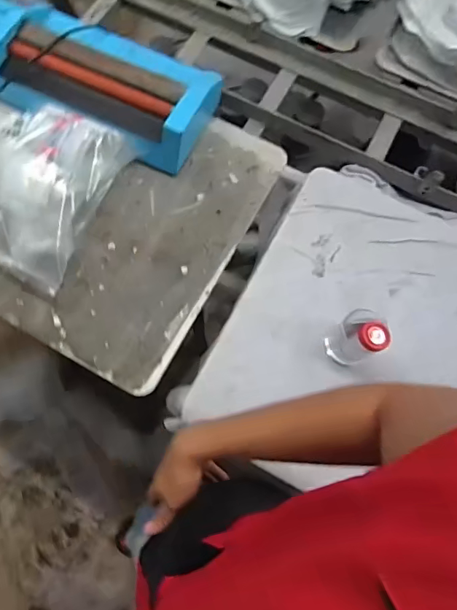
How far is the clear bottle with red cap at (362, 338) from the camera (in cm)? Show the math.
Opposite edges: (325, 352), (387, 323)
Physical span ~ 10.7 cm
Span in pixels = sqrt((387 - 325)**2 + (352 - 323)**2) = 68 px
Focal length ~ 470 px
Distance = focal length * physical span / span in pixels = 470 * 10.7 / 68 = 74.0 cm
